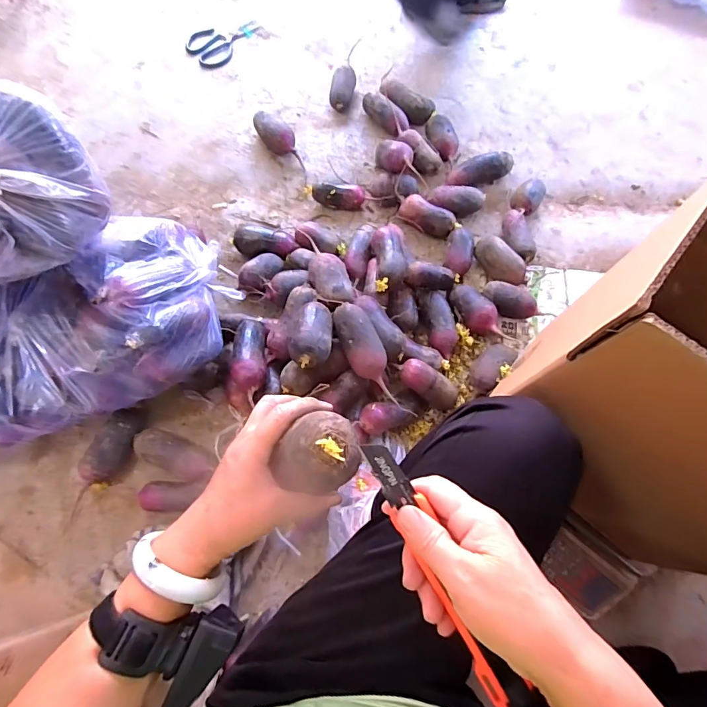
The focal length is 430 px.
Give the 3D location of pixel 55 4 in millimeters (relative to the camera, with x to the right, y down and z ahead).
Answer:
(-783, -918, 1128)

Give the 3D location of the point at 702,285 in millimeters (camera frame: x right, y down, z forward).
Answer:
(357, -69, 441)

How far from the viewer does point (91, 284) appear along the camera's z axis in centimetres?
60.6

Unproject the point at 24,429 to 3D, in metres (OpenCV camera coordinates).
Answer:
(-0.502, 0.115, 0.657)

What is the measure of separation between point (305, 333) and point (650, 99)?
1062 millimetres

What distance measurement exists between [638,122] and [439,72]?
0.489 meters

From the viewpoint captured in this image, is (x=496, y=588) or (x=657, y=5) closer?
(x=496, y=588)

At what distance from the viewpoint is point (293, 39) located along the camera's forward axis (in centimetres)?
110.3

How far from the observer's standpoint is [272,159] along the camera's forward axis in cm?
96.2

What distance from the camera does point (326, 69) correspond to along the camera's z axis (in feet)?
3.482

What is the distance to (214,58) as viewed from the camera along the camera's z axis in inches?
41.74

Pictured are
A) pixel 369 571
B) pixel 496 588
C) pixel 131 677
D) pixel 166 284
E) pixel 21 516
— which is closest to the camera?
pixel 496 588

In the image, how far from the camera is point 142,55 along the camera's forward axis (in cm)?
106.6

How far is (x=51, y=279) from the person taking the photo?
622mm

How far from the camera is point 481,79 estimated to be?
1053 millimetres

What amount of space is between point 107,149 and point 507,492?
3.582 ft

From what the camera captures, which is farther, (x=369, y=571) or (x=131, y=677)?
(x=369, y=571)

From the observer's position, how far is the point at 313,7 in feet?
3.750

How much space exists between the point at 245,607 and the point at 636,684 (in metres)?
0.599

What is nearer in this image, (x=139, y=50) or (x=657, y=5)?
(x=139, y=50)

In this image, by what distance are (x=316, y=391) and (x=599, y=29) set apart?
4.148ft

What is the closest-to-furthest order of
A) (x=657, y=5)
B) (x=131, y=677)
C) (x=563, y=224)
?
1. (x=131, y=677)
2. (x=563, y=224)
3. (x=657, y=5)

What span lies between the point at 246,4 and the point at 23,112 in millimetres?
926
